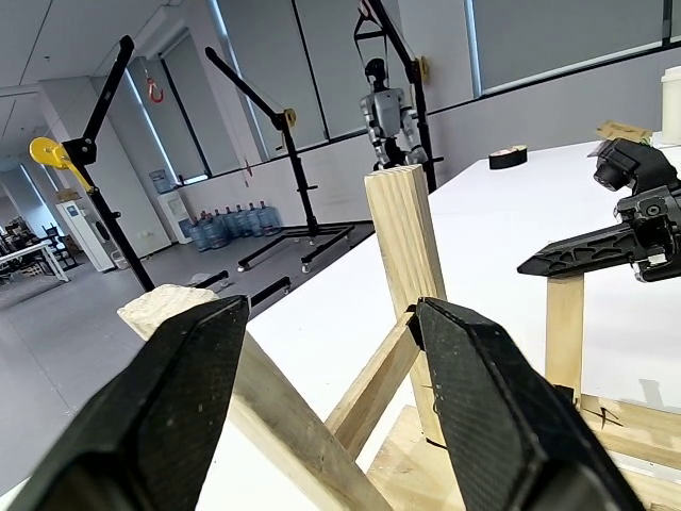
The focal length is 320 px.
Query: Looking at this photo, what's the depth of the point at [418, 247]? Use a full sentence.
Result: The distance from the camera to the point at [418, 247] is 21.3 cm.
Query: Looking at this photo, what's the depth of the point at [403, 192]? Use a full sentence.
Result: The distance from the camera to the point at [403, 192] is 20.8 cm.
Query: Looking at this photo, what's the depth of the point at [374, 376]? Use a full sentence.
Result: The distance from the camera to the point at [374, 376] is 18.2 cm.
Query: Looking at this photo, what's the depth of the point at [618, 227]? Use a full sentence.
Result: The distance from the camera to the point at [618, 227] is 22.7 cm.
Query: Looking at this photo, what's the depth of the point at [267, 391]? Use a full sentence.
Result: The distance from the camera to the point at [267, 391] is 11.7 cm.
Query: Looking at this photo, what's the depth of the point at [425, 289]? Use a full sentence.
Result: The distance from the camera to the point at [425, 289] is 22.0 cm.
